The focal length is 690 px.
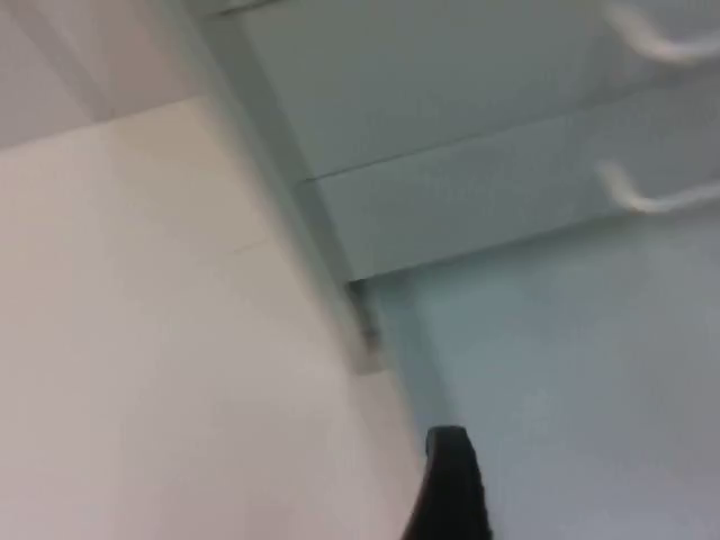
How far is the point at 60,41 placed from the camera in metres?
0.51

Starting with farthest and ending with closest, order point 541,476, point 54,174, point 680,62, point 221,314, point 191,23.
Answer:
point 54,174, point 221,314, point 541,476, point 680,62, point 191,23

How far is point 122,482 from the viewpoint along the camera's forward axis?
405mm

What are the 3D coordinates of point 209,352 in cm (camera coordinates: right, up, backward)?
(-9.9, -4.5, -44.4)

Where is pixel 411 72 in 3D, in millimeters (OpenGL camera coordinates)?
(16, 70, -231)

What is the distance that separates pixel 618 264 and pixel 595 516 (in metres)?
0.15

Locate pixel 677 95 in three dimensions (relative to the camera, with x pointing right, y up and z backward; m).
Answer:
(0.119, 0.071, -0.265)

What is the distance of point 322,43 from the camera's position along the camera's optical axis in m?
0.21

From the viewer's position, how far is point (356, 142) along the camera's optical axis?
252 millimetres

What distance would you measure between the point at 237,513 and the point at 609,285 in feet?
0.83

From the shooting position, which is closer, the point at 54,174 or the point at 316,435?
the point at 316,435

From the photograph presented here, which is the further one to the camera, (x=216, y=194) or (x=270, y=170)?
(x=216, y=194)

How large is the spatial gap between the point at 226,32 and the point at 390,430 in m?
0.26

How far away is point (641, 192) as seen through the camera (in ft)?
1.02

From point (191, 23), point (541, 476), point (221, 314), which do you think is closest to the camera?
point (191, 23)

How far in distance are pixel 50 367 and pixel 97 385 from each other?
0.130ft

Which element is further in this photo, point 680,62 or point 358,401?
point 358,401

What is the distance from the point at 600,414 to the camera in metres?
0.38

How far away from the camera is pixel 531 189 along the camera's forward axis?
293mm

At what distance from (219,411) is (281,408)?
0.127ft

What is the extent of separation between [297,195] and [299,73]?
56 mm

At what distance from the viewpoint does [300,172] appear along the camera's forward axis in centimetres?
25.9

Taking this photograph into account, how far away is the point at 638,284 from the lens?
0.42 m
